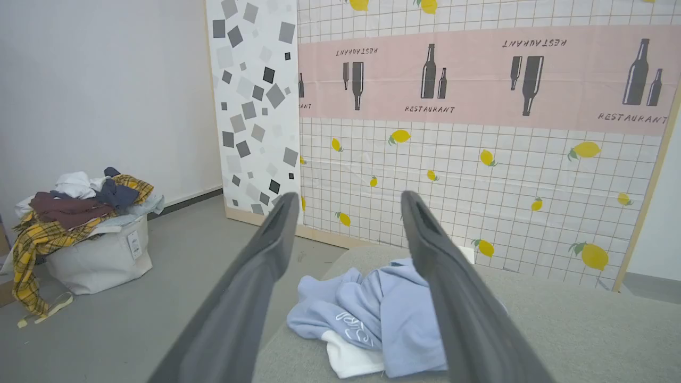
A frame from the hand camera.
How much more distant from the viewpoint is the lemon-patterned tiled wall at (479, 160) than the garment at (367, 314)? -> 0.552 m
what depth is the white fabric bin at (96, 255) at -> 0.924 m
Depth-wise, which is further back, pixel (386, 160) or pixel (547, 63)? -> pixel (386, 160)
